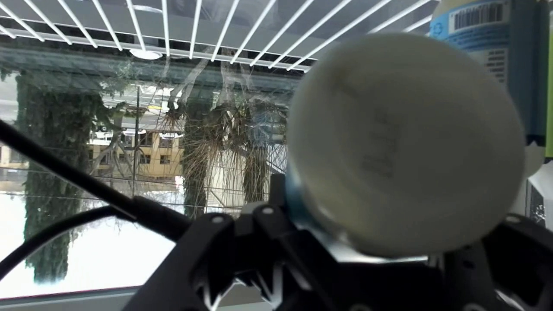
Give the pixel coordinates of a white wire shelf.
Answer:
(165, 26)

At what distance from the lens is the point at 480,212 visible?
0.09m

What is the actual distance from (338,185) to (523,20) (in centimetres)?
18.0

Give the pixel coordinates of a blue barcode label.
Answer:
[479,39]

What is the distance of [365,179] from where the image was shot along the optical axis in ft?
0.29

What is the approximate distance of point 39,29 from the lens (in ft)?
1.01

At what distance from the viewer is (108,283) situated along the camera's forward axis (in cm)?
41.0

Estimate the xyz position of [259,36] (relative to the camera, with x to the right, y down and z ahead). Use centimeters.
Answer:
(-2.0, -12.4, 32.5)

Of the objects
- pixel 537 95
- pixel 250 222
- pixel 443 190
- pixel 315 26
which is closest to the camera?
pixel 443 190

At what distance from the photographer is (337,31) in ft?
0.98

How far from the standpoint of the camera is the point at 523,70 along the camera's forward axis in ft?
0.60

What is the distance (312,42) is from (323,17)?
57 mm

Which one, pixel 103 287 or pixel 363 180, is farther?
pixel 103 287

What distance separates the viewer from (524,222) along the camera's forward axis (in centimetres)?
11.0

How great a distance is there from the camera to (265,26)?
300mm

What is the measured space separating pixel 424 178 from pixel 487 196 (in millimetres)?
18

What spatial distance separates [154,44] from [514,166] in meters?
0.35

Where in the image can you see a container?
(406, 142)

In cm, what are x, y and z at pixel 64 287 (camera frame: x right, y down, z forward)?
(-26.8, 16.4, 39.7)

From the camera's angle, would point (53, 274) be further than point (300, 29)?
Yes
